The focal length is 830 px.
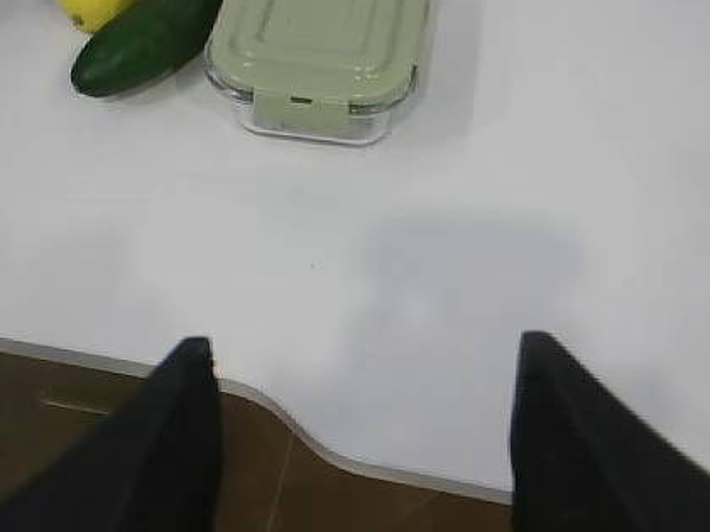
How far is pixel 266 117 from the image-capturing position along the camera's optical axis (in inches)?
16.12

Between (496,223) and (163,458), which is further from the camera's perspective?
(496,223)

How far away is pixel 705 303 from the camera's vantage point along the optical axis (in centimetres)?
38.4

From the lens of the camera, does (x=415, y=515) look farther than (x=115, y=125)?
Yes

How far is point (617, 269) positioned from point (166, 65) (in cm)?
25.8

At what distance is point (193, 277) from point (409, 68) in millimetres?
144

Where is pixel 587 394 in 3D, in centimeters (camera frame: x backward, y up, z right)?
(-9.9, -1.5, 2.7)

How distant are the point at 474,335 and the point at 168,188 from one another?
0.560 ft

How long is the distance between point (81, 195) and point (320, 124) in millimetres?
125

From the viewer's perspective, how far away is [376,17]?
1.330 feet

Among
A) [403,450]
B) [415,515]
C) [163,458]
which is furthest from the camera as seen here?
[415,515]

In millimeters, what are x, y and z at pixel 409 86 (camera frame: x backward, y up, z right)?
(-396, 87, 27)

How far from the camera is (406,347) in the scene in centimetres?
37.4

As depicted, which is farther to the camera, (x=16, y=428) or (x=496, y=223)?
(x=16, y=428)

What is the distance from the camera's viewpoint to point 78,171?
0.43m

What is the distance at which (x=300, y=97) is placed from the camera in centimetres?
38.7

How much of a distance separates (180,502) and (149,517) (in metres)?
0.01

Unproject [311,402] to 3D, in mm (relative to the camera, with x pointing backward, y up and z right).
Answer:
(-361, -59, -18)

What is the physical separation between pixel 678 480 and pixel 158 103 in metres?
0.41

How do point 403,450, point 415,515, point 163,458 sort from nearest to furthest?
1. point 163,458
2. point 403,450
3. point 415,515

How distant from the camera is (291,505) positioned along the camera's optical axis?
3.709 feet

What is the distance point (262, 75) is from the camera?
15.23 inches

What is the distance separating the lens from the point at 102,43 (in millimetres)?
429
